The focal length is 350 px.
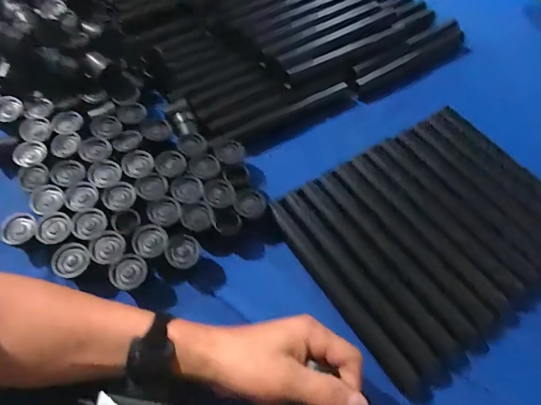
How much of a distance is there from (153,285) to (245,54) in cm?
35.8

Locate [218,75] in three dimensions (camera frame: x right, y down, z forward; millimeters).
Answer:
(-78, -189, 515)

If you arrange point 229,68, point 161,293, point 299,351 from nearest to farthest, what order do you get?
point 299,351 → point 161,293 → point 229,68

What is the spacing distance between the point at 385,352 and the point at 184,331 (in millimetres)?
196

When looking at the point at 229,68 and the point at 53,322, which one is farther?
the point at 229,68

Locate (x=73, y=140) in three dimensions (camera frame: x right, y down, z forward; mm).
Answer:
(-241, -76, 414)

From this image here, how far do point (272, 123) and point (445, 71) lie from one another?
0.972 ft

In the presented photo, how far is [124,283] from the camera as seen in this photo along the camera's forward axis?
0.338 metres

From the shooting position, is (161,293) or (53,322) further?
(161,293)

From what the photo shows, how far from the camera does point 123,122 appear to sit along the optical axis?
435 millimetres

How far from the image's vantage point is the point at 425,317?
14.74 inches

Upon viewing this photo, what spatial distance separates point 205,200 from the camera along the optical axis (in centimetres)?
38.7

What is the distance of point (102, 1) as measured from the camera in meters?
0.524

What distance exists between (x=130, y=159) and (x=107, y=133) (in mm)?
53

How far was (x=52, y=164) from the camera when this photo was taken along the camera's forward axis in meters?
0.391

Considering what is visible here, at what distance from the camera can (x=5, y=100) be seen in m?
0.433

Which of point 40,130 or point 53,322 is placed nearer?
point 53,322

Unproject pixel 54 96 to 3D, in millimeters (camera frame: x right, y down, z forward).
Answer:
(-286, -140, 446)

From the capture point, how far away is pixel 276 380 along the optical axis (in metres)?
0.259

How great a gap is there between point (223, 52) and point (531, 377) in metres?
0.546

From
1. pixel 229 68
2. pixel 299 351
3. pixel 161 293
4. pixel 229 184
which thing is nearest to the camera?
pixel 299 351

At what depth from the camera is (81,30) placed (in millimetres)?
473

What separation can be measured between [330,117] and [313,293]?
25.7 cm
